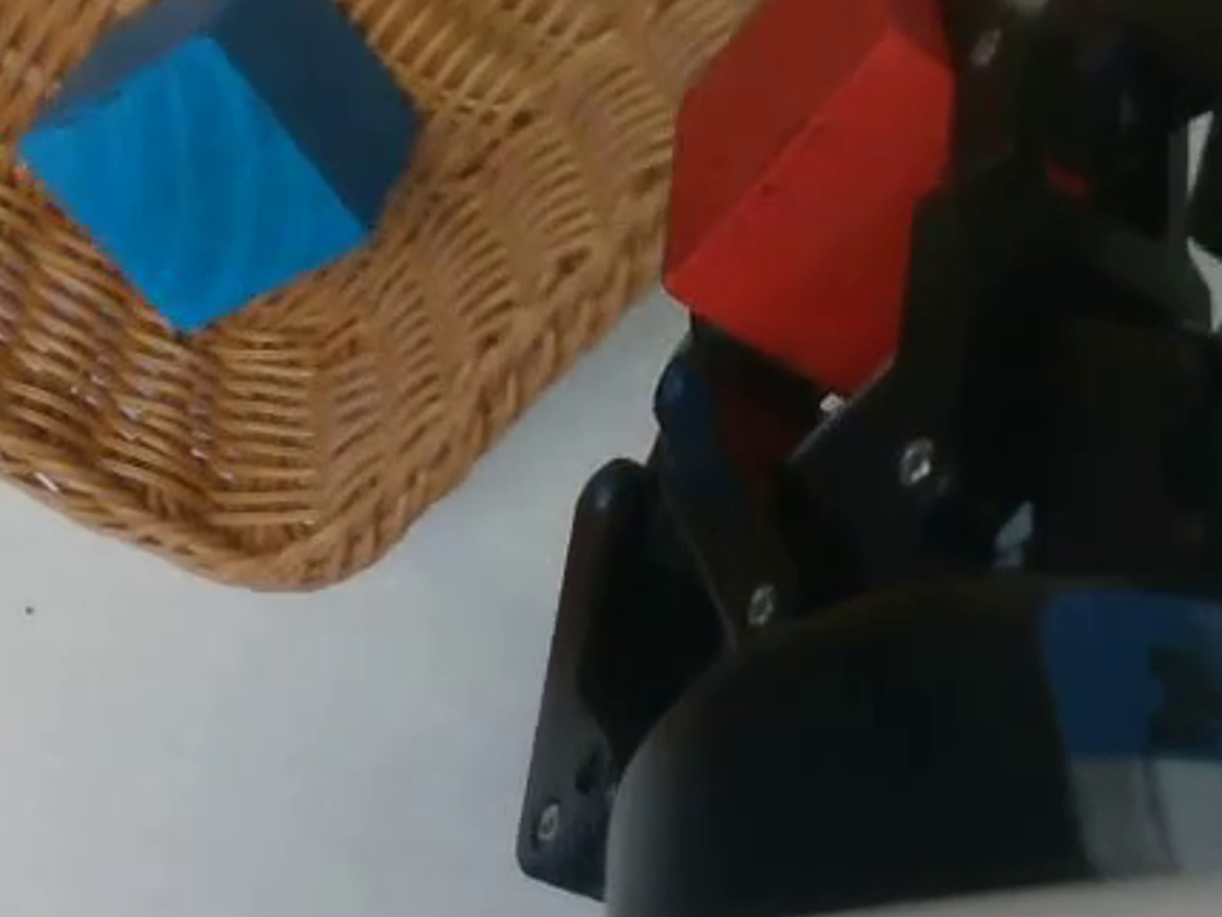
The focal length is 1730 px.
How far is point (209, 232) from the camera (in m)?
0.328
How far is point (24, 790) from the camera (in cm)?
54.8
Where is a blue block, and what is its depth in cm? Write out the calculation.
Pixel: (229, 143)
Endpoints: (95, 238), (363, 40)
Apparent size = sqrt((363 - 95)^2 + (238 - 40)^2) = 333 px
Real size ≈ 6.7 cm
Depth = focal length * real size / apparent size = 1730 * 6.7 / 333 = 34.8 cm
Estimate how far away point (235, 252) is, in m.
0.330
